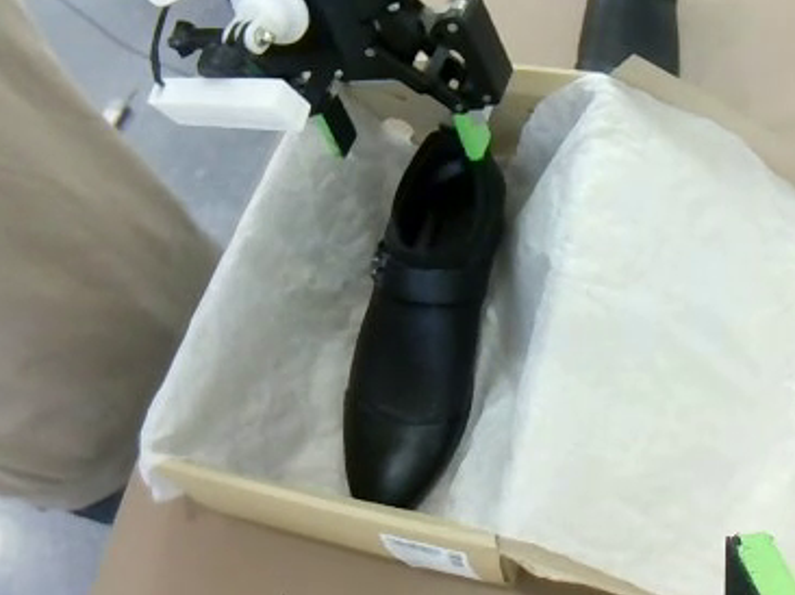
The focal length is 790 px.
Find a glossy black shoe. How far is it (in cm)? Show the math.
Location: (415, 348)
Endpoints: (368, 308), (479, 329)
Span in the image = √((479 - 368)² + (329 - 308)²) = 113 px
Physical span ≈ 7.5 cm
Distance = focal length · physical span / span in the image = 790 · 7.5 / 113 = 52.4 cm
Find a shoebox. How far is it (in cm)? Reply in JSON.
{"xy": [431, 543], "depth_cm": 41.5}
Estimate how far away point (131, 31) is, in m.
2.199
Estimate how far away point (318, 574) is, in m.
0.513
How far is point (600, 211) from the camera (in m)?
0.474
